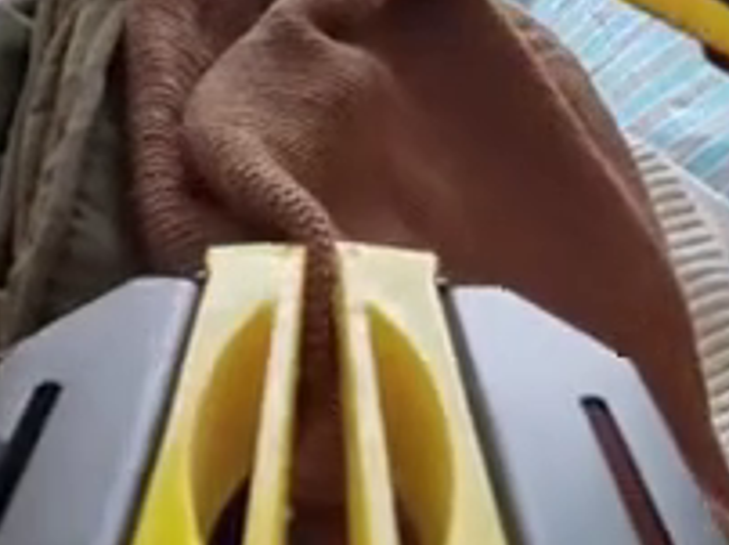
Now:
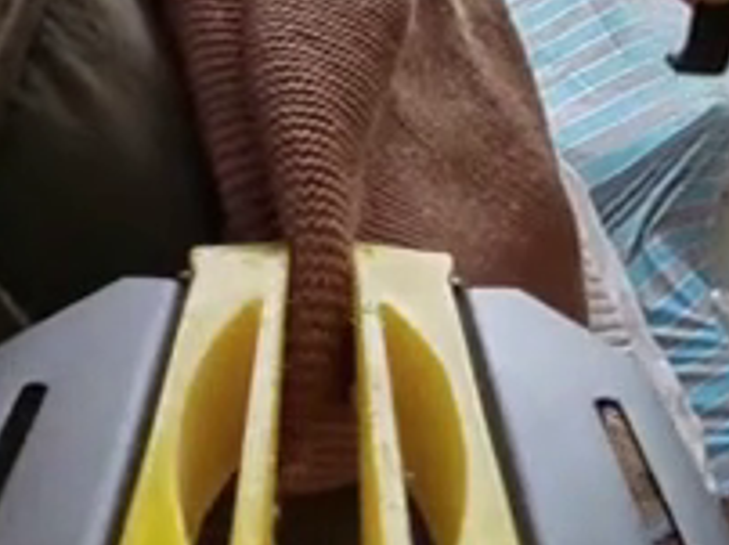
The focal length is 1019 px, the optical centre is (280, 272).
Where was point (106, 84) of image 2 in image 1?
hidden
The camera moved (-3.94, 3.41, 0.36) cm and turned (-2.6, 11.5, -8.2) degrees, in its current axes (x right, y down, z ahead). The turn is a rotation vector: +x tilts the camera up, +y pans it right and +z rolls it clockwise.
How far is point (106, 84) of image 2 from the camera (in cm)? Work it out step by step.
In image 1: hidden, so can't triangulate
Depth by eye ≈ 18.3 cm
